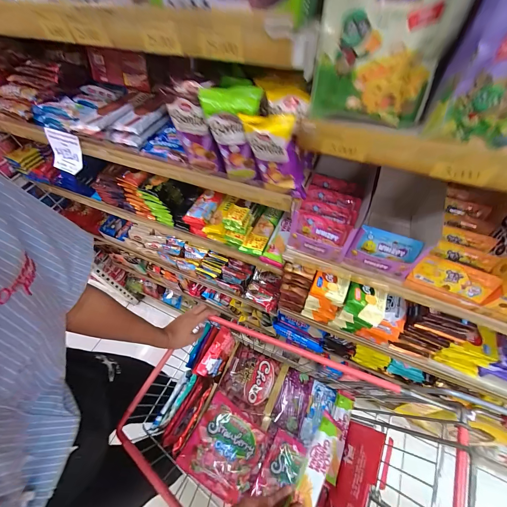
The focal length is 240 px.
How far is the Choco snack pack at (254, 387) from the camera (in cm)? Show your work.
Opposite edges: (286, 365), (258, 425)
Physical size ≈ 19.0 cm
Size in the image = √((286 - 258)² + (425 - 365)²) = 66 px
Distance from the camera = focal length × physical size / size in the image = 240 × 19.0 / 66 = 69.1 cm
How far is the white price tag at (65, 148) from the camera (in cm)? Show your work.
Opposite edges: (44, 127), (76, 174)
Physical size ≈ 12.8 cm
Size in the image = √((76 - 44)² + (174 - 127)²) = 57 px
Distance from the camera = focal length × physical size / size in the image = 240 × 12.8 / 57 = 53.9 cm
